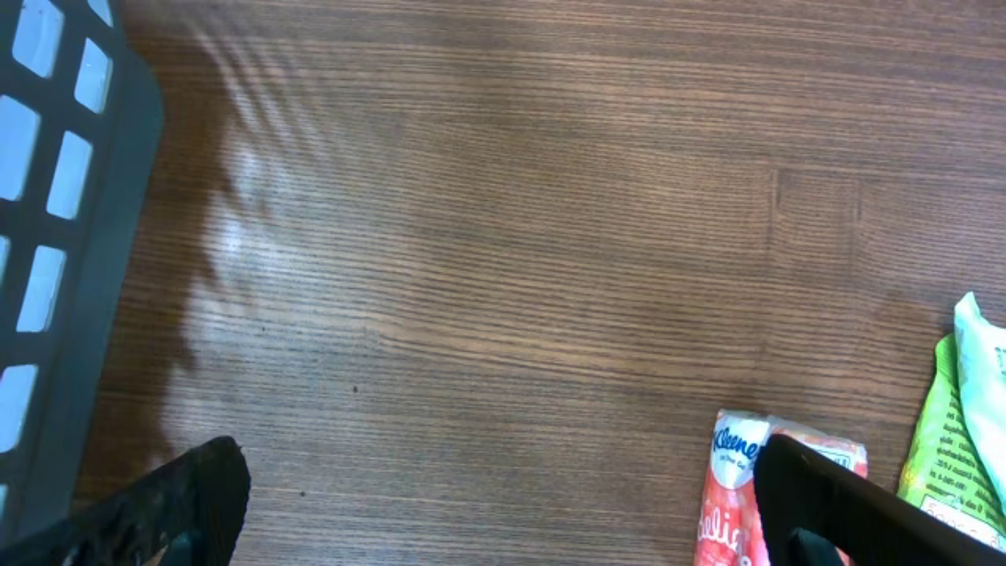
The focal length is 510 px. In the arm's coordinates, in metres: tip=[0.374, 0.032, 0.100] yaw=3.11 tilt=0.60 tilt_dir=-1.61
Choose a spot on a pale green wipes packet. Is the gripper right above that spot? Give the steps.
Pale green wipes packet: pixel (945, 486)
Where the gripper would land: (498, 407)
Gap right in the image ≈ 0.169 m
Gap up in the image ≈ -0.027 m
Image right, in the arm's axes = (cos(yaw), sin(yaw)) = (cos(3.11), sin(3.11)) = (-1.000, 0.032)
Image up, in the arm's axes = (-sin(yaw), cos(yaw)) = (-0.032, -1.000)
Move = gap right * image right + gap up * image up = 0.169 * (-1.000, 0.032) + (-0.027) * (-0.032, -1.000) = (-0.168, 0.032) m
Target = tip + move = (0.374, 0.032) + (-0.168, 0.032) = (0.206, 0.064) m
Distance to move = sqrt((-0.168)^2 + 0.032^2) = 0.171 m
Lined up (within 0.02 m)? 0.171 >= 0.02, so no
